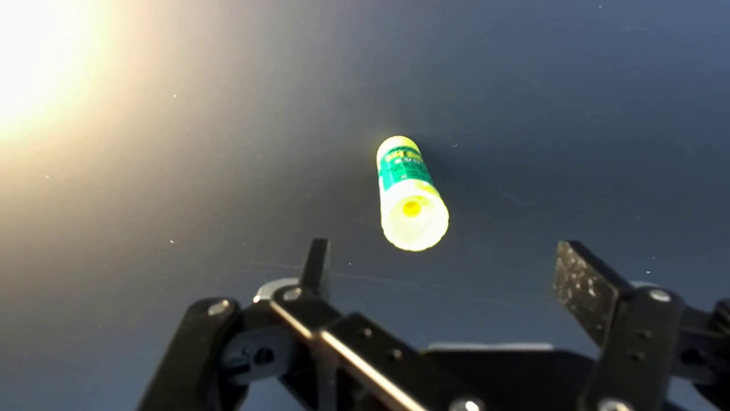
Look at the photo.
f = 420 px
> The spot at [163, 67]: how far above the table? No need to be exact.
Approx. 0 cm
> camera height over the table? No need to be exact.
Approx. 29 cm
